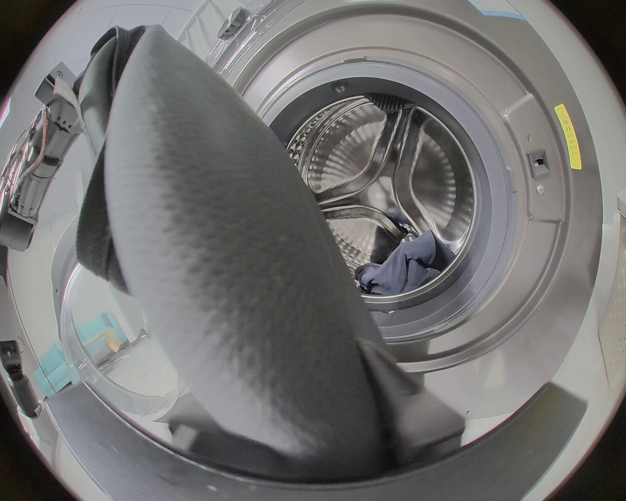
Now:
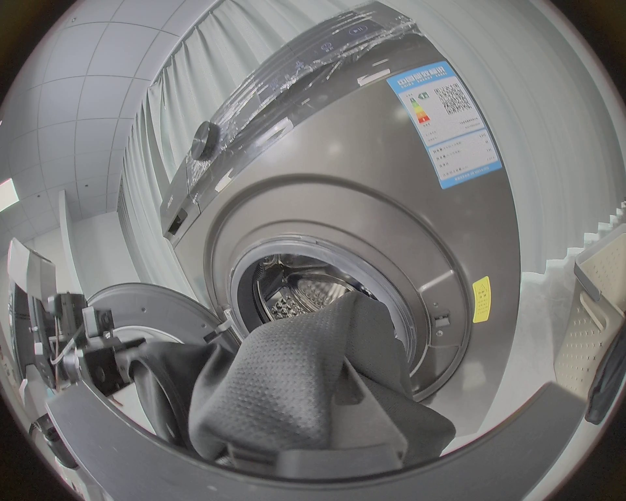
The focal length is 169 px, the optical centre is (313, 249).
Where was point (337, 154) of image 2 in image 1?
out of view
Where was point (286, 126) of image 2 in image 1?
out of view
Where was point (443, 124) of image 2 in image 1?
out of view
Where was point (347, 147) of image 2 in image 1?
out of view
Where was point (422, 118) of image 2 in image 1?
out of view
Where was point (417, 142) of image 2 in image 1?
out of view
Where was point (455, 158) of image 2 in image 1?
out of view
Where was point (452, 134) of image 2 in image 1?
out of view
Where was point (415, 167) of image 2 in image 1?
out of view
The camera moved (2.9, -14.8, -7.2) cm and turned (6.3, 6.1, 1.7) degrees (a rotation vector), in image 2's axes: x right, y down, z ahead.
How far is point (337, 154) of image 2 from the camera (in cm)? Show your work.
Same point in image 1: out of view, so can't triangulate
Depth by eye ≈ 14.6 cm
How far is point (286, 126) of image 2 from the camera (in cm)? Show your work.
Same point in image 1: out of view, so can't triangulate
Depth by eye ≈ 15.2 cm
